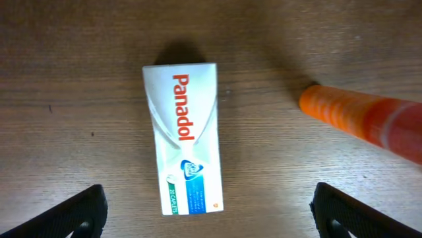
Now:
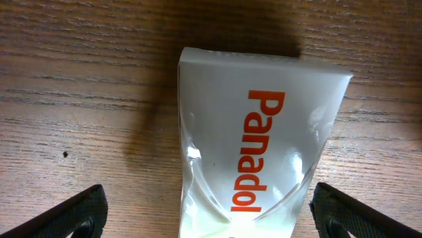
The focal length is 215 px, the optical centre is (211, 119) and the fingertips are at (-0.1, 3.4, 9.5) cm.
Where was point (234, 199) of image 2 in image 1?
[179, 132]
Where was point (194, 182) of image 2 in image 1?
[157, 124]
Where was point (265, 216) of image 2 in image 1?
[198, 142]
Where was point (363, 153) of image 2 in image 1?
[260, 113]
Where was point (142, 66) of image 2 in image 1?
[125, 79]
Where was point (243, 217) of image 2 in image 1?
[186, 144]
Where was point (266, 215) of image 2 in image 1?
[198, 141]
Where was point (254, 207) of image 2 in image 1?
[191, 136]
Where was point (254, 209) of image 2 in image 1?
[191, 138]
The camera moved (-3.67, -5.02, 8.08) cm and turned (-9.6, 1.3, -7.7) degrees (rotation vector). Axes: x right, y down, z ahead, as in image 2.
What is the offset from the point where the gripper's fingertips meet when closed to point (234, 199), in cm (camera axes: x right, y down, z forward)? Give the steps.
Same point in image 1: (179, 132)
Lens distortion: small
Without the rotation = (179, 132) rotated by (9.6, -1.3, 7.7) degrees = (175, 91)
Parallax in y = 91 - 199 = -108 px
Pixels from centre = 91 - 119 = -28 px
Depth = (focal length × move down - pixels from centre × move ahead) / parallax = (215 × (-5.02) - (-28) × 8.08) / (-108) = (-1079.3 - (-226.24)) / (-108) = -853.06 / (-108) = 7.9 cm
Right of the camera = (x - centre x) × depth / focal length = (234 - 211) × 7.9 / 215 = 0.8 cm
Down from the camera = (y - centre y) × depth / focal length = (199 - 119) × 7.9 / 215 = 2.9 cm
From the fingertips = (right, down, depth) - fingertips = (0.8, 2.9, 7.9) - (-0.1, 3.4, 9.5) = (0.9, -0.5, -1.6) cm
Between the fingers? maybe
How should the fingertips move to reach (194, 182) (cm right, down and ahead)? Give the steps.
Same point in image 1: (157, 124)
Lens distortion: small
Without the rotation = (157, 124) rotated by (9.6, -1.3, 7.7) degrees = (153, 80)
Parallax in y = 80 - 182 = -102 px
Pixels from centre = 80 - 119 = -39 px
Depth = (focal length × move down - pixels from centre × move ahead) / parallax = (215 × (-5.02) - (-39) × 8.08) / (-102) = (-1079.3 - (-315.12)) / (-102) = -764.18 / (-102) = 7.5 cm
Right of the camera = (x - centre x) × depth / focal length = (194 - 211) × 7.5 / 215 = -0.6 cm
Down from the camera = (y - centre y) × depth / focal length = (182 - 119) × 7.5 / 215 = 2.2 cm
From the fingertips = (right, down, depth) - fingertips = (-0.6, 2.2, 7.5) - (-0.1, 3.4, 9.5) = (-0.5, -1.2, -2.0) cm
Between the fingers? no
